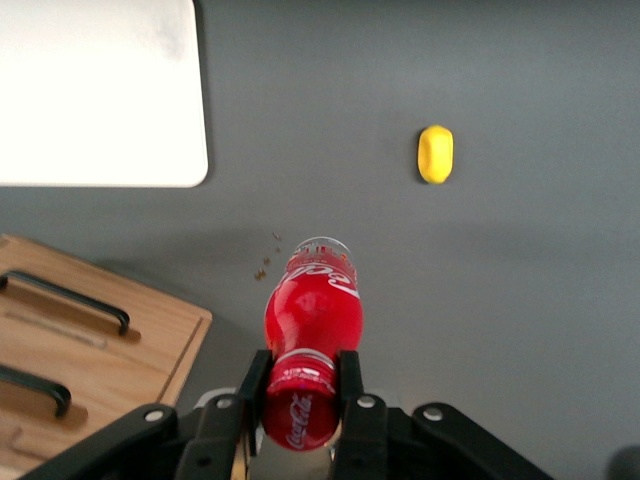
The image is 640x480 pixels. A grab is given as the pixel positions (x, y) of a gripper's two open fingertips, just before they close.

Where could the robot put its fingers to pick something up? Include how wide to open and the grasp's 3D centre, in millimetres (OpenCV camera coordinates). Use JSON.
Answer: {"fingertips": [[411, 155], [454, 152]], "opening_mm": 63, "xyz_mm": [158, -126, 560]}

